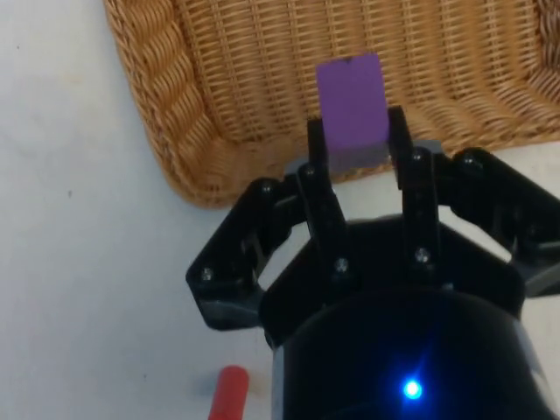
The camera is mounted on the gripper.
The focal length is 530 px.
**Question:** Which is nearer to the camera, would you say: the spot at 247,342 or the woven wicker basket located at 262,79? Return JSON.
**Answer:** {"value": "woven wicker basket located at 262,79"}

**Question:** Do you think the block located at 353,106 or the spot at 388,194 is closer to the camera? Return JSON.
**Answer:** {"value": "block located at 353,106"}

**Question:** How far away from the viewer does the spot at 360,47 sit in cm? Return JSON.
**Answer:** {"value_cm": 36.7}

